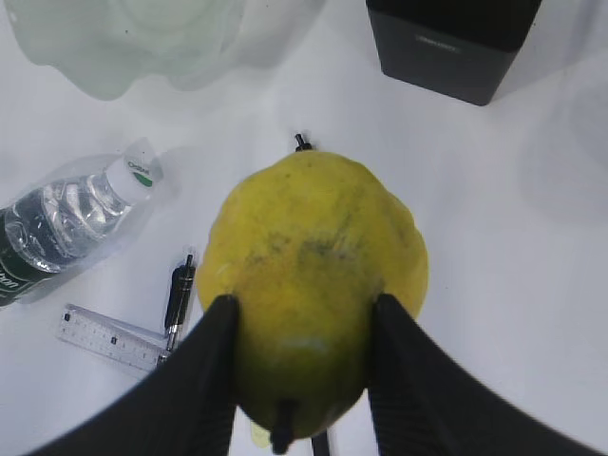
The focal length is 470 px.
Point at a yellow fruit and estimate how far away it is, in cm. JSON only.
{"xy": [314, 285], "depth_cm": 10.6}
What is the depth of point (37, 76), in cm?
39.9
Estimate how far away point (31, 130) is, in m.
0.399
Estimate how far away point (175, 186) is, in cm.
36.2
